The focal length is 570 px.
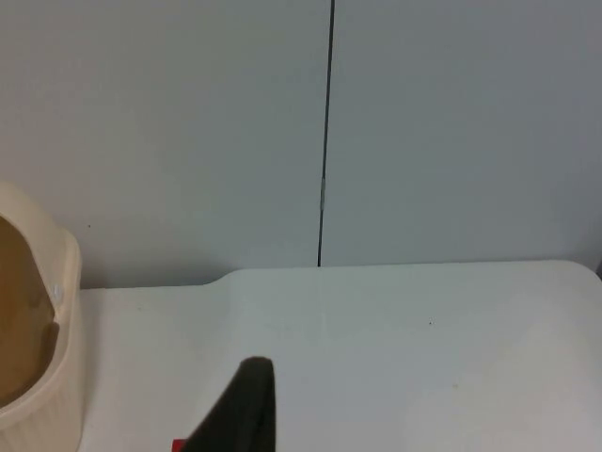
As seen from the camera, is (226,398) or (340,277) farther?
(340,277)

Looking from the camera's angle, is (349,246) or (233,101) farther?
(349,246)

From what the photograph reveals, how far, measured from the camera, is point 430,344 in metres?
0.665

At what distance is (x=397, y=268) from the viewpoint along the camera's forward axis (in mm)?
768

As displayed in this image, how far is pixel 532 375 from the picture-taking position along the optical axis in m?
0.632

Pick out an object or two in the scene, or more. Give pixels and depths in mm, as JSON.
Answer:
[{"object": "wall", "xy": [189, 132], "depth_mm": 596}]

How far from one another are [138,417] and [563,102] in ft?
1.799

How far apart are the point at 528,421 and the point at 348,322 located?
8.59 inches

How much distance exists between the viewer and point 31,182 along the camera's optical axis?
2.049ft

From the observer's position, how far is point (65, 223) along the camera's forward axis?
66.5 centimetres

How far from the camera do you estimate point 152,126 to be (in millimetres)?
589

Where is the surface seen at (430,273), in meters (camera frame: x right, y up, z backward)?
(0.173, -0.041, -0.761)

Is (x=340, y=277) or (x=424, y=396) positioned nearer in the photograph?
(x=424, y=396)

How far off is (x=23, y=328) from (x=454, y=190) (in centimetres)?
47.8

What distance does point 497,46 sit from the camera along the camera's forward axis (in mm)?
560

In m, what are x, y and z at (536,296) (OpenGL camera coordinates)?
(0.299, -0.068, -0.731)

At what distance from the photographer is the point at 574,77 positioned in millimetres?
590

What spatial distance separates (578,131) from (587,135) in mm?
14
